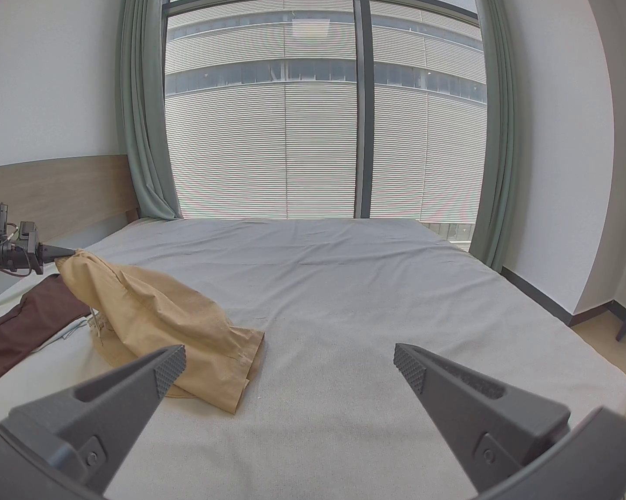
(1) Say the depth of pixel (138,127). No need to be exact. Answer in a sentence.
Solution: Relative to the camera, pixel (138,127) sits at a depth of 1054 mm.
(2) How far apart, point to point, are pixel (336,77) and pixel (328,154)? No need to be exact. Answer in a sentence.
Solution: The actual distance between pixel (336,77) and pixel (328,154) is close to 542 mm.
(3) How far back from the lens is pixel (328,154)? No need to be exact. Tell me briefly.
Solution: Pixel (328,154) sits 1446 mm from the camera.
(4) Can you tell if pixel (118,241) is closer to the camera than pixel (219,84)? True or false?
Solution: true
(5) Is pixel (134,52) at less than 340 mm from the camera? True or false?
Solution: false
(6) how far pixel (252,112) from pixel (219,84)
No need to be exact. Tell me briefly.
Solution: The estimated distance from pixel (219,84) to pixel (252,112) is 311 mm.
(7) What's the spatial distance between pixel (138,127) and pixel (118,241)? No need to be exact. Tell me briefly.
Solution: The distance from pixel (138,127) to pixel (118,241) is 762 mm.
